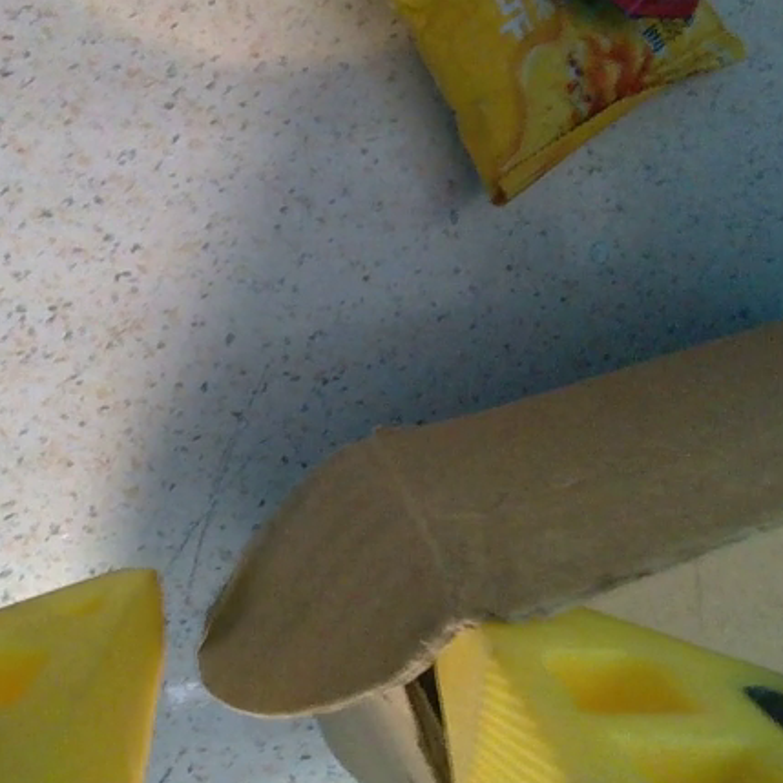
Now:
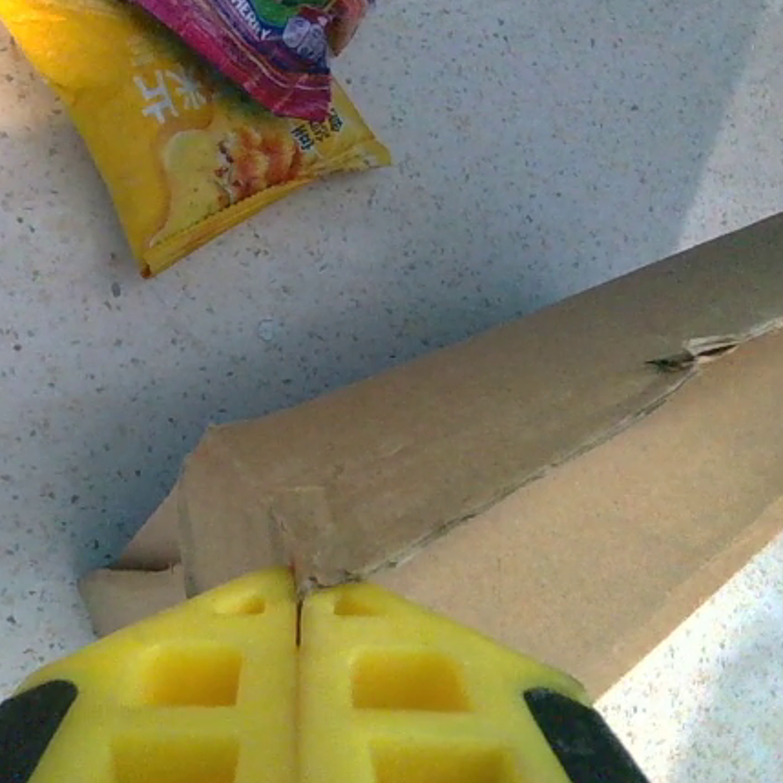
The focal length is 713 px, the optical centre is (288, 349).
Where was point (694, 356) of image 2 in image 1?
out of view
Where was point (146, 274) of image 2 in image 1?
[499, 200]
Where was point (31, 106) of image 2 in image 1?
[370, 34]
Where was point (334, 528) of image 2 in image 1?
moved
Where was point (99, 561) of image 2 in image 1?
hidden
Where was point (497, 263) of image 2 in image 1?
out of view
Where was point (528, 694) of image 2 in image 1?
on the gripper
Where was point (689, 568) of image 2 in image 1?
out of view
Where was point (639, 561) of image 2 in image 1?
out of view
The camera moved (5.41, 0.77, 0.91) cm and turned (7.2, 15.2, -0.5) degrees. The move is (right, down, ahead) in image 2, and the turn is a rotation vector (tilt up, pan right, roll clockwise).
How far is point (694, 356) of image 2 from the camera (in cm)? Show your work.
Same point in image 1: out of view, so can't triangulate
Depth ≈ 14.4 cm
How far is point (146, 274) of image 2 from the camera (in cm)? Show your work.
Same point in image 1: (499, 200)
Lens distortion: small
Corrected for the turn = (499, 200) rotated by (-7.2, -15.2, 0.5) degrees = (303, 297)
Disparity in x = 303 − 146 = 157 px
Pixels from centre = 303 − 288 = 15 px
Depth = (focal length × move right − pixels from centre × move ahead) / disparity = (713 × 5.41 − 15 × 0.91) / 157 = (3857.33 − 13.65) / 157 = 3843.68 / 157 = 24.5 cm
